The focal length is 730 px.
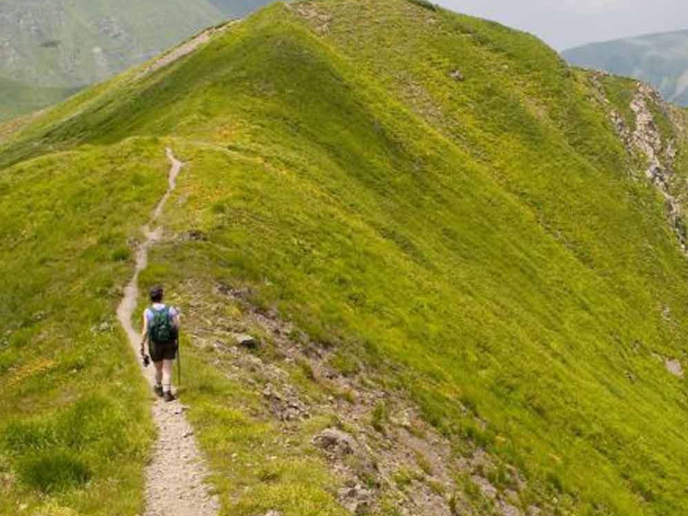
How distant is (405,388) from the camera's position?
1126 inches

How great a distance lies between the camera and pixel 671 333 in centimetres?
6798

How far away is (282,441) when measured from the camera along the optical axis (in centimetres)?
1914

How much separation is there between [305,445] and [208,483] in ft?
10.2

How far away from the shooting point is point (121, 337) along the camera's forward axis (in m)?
24.9

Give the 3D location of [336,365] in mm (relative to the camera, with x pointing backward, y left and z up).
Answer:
(-27163, 252, -4036)

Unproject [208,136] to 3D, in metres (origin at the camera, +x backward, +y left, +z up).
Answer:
(-52.59, 9.06, 7.99)

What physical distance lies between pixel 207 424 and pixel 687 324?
63.7 meters

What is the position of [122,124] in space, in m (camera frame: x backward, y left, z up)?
(-66.66, 18.59, 11.02)

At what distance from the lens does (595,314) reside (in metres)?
61.3

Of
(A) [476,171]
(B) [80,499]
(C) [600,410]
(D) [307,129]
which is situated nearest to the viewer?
(B) [80,499]

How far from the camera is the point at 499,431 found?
99.4ft

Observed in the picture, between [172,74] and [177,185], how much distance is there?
129 ft

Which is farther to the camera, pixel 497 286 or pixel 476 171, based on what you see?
pixel 476 171

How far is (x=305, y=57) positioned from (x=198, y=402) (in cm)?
5448

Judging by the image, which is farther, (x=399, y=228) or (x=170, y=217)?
(x=399, y=228)

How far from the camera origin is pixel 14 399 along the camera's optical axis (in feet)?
71.8

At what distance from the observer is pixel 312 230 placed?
38.7m

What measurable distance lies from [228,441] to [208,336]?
22.8 feet

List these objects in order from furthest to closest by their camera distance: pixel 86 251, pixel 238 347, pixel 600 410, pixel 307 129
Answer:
pixel 307 129 → pixel 600 410 → pixel 86 251 → pixel 238 347

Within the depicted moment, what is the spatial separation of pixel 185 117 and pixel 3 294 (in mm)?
28802

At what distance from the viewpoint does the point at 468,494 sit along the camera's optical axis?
2358cm
